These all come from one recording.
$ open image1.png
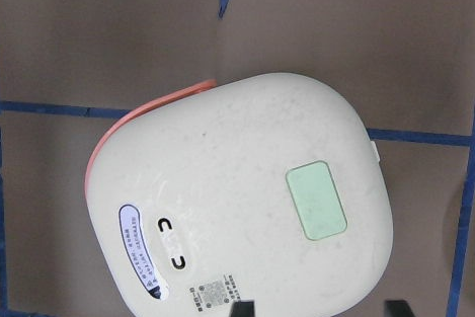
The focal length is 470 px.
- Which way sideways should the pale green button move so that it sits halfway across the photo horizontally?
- left
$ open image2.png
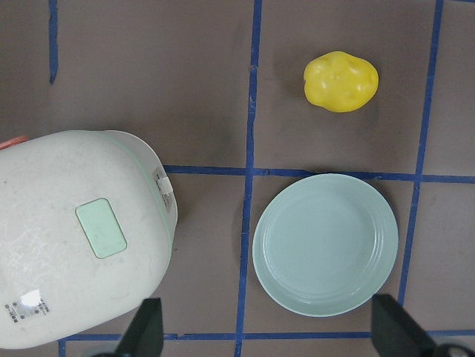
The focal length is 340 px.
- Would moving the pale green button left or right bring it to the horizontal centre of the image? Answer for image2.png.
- right
